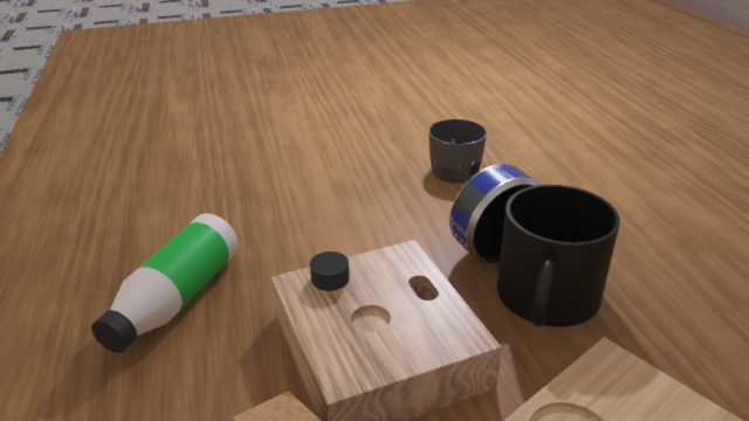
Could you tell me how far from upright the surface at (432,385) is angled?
0°.
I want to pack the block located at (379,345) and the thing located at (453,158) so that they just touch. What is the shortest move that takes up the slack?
164 mm.
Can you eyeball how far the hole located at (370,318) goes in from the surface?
5 mm.
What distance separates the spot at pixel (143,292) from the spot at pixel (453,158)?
341 mm.
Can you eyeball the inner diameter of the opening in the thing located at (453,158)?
60 mm.
